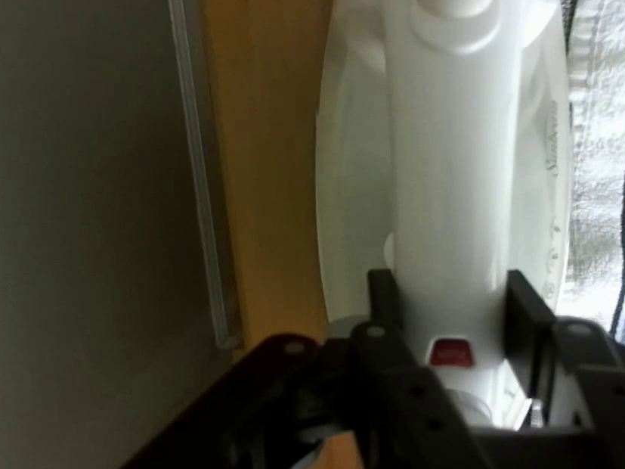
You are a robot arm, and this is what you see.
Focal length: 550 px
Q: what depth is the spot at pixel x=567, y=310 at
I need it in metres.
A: 0.288 metres
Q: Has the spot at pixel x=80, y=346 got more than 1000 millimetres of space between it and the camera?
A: nope
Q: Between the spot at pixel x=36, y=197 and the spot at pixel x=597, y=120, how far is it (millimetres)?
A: 480 millimetres
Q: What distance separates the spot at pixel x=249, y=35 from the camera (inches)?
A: 11.8 inches
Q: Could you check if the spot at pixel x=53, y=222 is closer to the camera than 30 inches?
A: yep
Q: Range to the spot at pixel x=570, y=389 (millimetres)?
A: 102 millimetres
